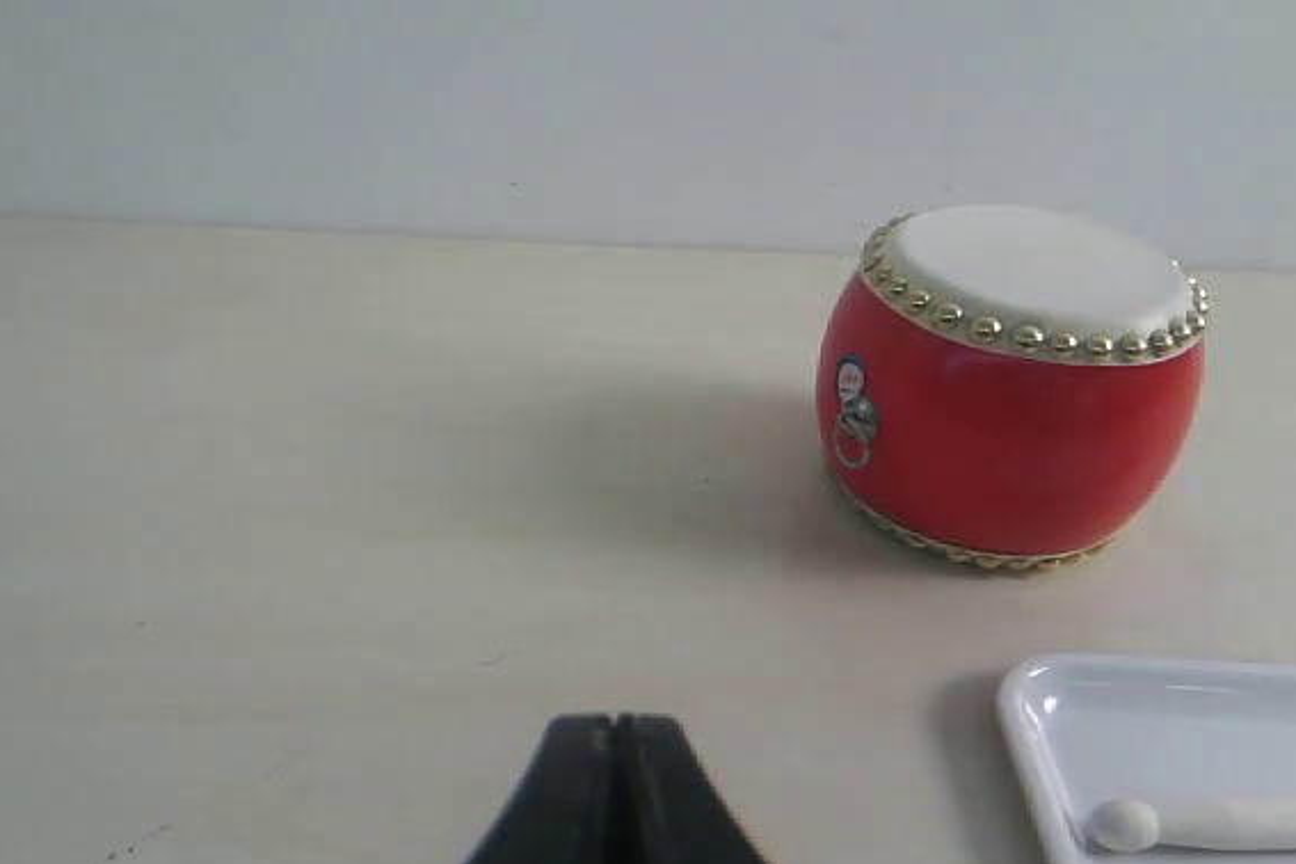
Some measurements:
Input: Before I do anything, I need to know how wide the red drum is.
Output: Somewhere near 5.3 inches.
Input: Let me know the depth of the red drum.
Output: Roughly 15.2 inches.
